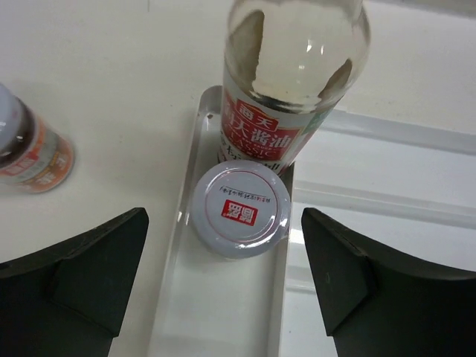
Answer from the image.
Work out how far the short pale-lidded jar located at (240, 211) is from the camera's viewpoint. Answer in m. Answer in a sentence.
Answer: The short pale-lidded jar located at (240, 211) lies at roughly 0.176 m from the camera.
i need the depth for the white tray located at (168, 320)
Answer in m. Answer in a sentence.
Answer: Along the camera's viewing axis, the white tray located at (168, 320) is 0.243 m out.
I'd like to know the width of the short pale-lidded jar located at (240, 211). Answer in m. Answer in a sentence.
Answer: A grasp on the short pale-lidded jar located at (240, 211) requires a jaw opening of about 0.061 m.
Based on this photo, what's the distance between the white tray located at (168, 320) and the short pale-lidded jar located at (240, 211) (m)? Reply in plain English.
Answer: Straight-line distance, the white tray located at (168, 320) to the short pale-lidded jar located at (240, 211): 0.133 m.
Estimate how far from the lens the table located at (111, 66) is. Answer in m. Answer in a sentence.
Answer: The table located at (111, 66) lies at roughly 0.308 m from the camera.
